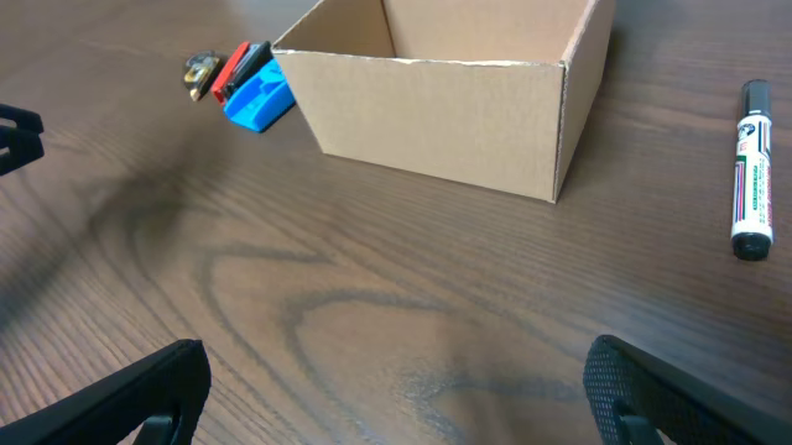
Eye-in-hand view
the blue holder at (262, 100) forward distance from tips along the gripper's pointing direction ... 32.3 centimeters
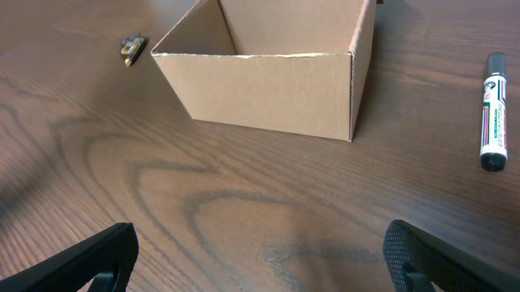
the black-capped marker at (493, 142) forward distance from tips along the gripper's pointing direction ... 11.6 centimeters
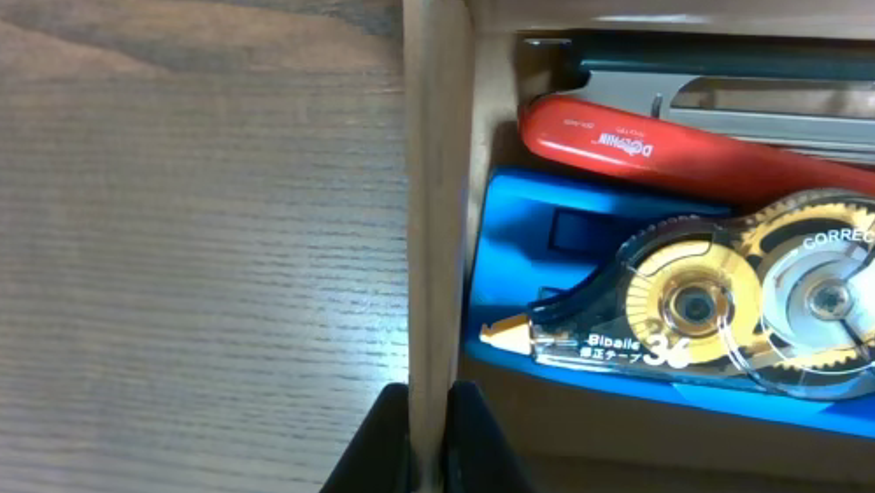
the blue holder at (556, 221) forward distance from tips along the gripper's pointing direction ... 5.6 centimeters
